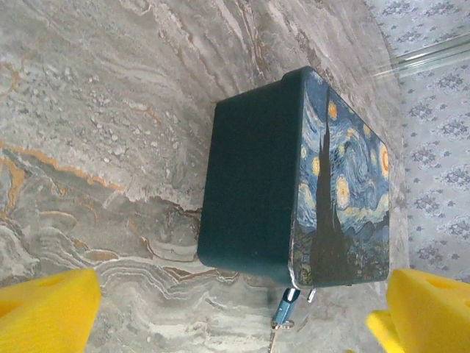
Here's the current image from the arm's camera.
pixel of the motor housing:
motor housing not visible
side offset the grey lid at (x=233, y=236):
not visible
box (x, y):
(x=257, y=191)
